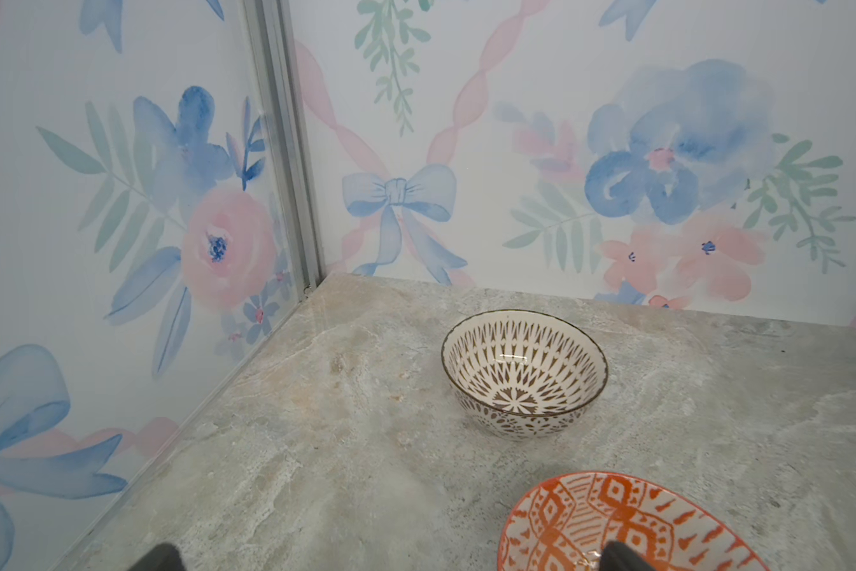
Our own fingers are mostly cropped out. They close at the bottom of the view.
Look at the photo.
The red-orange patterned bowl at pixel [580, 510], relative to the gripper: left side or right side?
Right, I think.
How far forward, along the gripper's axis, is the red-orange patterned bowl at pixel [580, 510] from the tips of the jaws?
About 10.2 cm.
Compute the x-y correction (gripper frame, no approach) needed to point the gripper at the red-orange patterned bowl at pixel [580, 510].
Move 10.6 cm to the right and 10.3 cm down.
